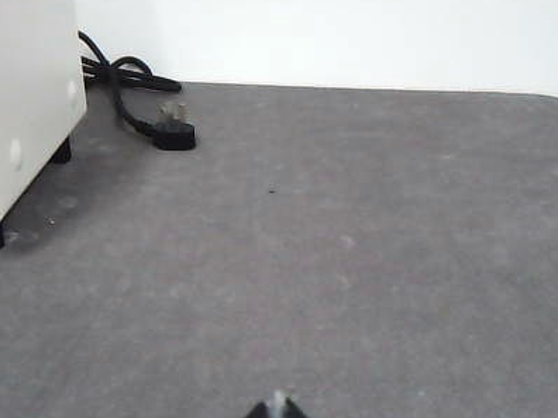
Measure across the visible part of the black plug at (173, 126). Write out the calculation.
True span ≈ 3.4 cm
Endpoints: (154, 126), (193, 126)
Span in pixels = 193 − 154 = 39 px
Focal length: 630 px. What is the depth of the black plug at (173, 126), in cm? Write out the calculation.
Depth = focal length × true span ÷ span in pixels = 630 × 3.4 ÷ 39 = 54.9 cm
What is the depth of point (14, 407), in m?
0.286
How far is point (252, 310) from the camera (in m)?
0.359
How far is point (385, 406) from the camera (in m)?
0.302
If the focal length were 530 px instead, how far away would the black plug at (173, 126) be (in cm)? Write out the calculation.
Depth = focal length × true span ÷ span in pixels = 530 × 3.4 ÷ 39 = 46.2 cm
